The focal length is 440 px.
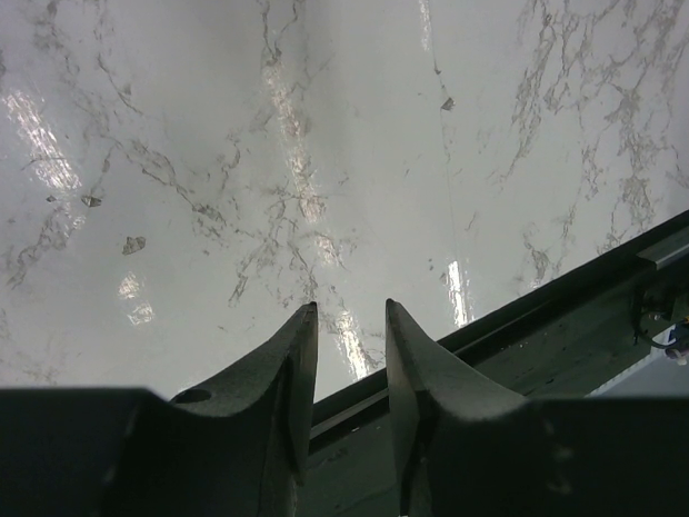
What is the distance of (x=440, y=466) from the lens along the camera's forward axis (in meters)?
0.056

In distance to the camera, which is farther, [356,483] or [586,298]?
[586,298]

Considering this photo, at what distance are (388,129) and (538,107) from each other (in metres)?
0.104

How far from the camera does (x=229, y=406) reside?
6.7cm

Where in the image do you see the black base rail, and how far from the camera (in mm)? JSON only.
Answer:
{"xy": [571, 312], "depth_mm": 354}

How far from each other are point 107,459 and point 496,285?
300 mm

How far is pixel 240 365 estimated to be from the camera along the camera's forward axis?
0.305 feet

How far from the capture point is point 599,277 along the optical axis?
365 mm

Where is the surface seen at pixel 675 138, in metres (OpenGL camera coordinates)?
(0.254, 0.092, -0.325)

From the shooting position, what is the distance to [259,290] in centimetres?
23.1

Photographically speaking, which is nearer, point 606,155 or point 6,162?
point 6,162

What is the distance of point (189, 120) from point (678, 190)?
0.384 metres

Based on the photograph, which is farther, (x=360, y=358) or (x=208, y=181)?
(x=360, y=358)

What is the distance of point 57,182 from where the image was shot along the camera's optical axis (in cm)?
17.5

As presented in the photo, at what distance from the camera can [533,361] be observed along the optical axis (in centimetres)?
35.6

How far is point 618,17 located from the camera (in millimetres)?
257

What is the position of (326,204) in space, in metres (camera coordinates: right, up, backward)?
(-0.009, 0.028, -0.227)

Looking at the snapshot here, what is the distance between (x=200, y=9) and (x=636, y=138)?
0.984 feet
